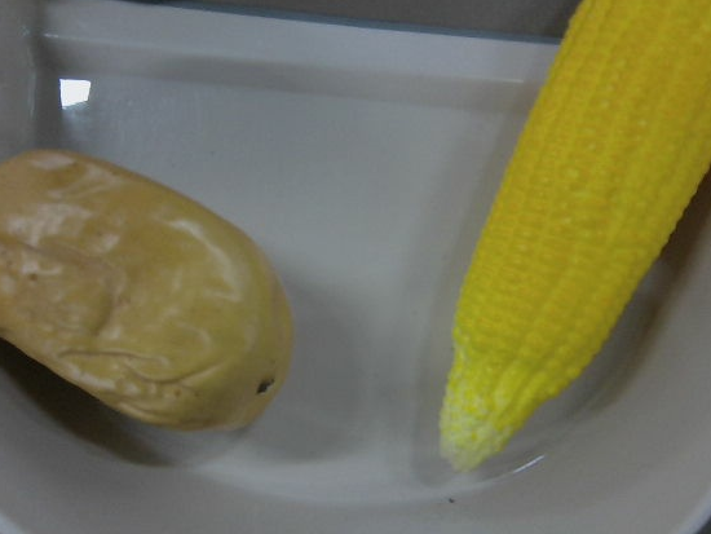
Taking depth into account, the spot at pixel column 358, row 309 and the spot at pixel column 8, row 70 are 13 cm apart.
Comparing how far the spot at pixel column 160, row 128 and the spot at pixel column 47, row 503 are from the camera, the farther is the spot at pixel column 160, row 128.
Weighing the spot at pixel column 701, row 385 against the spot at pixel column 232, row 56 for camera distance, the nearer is the spot at pixel column 701, row 385.
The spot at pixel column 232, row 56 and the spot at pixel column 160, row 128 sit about 3 cm from each other.
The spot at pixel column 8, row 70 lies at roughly 18 cm from the camera.
